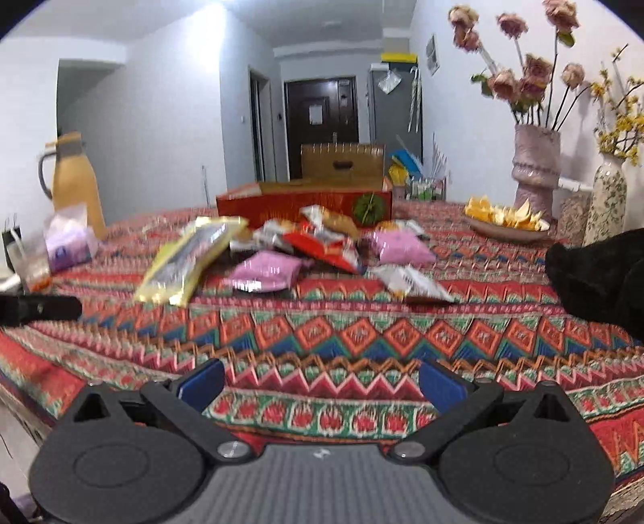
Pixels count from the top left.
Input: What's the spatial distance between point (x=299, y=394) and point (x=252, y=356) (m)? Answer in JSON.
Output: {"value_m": 0.053}
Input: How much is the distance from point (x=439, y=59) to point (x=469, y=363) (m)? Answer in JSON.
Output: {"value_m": 2.296}
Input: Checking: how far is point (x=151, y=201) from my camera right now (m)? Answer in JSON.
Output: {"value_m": 2.888}
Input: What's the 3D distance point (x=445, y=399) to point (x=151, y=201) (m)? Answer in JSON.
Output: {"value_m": 3.587}
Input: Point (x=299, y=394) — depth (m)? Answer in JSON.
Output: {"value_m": 0.178}
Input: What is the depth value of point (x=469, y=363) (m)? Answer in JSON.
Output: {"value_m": 0.191}
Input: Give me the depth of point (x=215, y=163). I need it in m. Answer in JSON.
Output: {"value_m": 2.625}
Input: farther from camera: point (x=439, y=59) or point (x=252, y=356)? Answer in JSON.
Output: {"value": "point (x=439, y=59)"}
